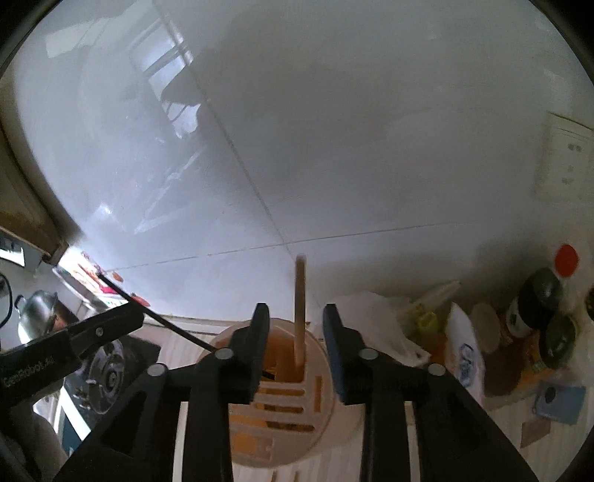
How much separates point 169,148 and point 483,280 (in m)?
0.374

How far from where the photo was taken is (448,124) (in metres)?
0.114

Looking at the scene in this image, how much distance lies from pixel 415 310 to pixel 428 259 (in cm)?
5.8

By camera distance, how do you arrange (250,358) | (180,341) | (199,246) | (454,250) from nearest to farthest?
(250,358) < (454,250) < (199,246) < (180,341)

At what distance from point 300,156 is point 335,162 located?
0.085ft

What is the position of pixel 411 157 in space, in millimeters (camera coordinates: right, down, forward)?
(82, -66, 141)

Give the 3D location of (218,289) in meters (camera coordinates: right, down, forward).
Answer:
(-0.121, 0.060, 0.335)

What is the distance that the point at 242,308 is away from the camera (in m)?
0.372

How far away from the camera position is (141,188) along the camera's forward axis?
20.3 centimetres

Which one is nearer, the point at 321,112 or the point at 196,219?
the point at 321,112

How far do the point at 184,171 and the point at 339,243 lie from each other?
0.530 ft

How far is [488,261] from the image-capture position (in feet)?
0.645

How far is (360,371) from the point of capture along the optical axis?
71 mm

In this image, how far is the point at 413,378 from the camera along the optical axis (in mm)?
61

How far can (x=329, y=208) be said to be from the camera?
0.191 m

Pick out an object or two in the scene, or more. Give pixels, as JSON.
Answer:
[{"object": "holder", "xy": [283, 400]}]

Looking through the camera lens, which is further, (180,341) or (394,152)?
(180,341)

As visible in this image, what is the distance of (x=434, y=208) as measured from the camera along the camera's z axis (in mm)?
168
